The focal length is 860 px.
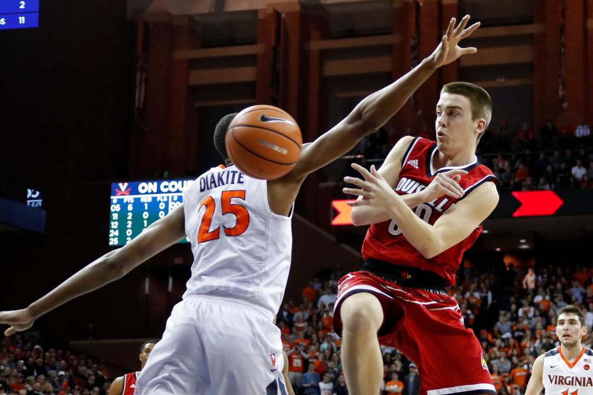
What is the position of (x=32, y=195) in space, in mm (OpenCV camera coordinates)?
(-8528, -70, 27797)

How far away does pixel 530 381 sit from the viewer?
897cm

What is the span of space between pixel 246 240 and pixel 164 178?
21.4 m

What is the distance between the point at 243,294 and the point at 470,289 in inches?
696

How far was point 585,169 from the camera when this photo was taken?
2191cm

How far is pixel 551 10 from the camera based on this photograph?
26.5 m

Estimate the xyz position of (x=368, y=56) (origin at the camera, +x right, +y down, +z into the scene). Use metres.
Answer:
(2.35, -4.62, 28.16)

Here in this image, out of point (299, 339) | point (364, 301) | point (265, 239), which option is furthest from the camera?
point (299, 339)

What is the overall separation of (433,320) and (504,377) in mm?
11407

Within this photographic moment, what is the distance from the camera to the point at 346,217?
22.8 m

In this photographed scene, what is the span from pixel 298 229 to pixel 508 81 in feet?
26.8

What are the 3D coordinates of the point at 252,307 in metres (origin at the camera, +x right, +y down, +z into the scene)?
(-0.22, 0.54, 4.25)

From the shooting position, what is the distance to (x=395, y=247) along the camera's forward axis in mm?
5516

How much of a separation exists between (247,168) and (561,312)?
5987mm

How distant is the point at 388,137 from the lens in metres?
26.4

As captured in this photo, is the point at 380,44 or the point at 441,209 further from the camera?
the point at 380,44

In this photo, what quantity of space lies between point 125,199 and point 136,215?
771 millimetres

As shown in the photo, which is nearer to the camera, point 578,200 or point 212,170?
point 212,170

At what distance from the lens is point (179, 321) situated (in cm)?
418

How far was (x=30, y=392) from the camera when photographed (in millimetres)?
17453

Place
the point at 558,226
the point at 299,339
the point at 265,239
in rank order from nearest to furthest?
the point at 265,239 → the point at 299,339 → the point at 558,226

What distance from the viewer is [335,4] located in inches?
1109

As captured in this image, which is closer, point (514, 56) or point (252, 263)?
point (252, 263)
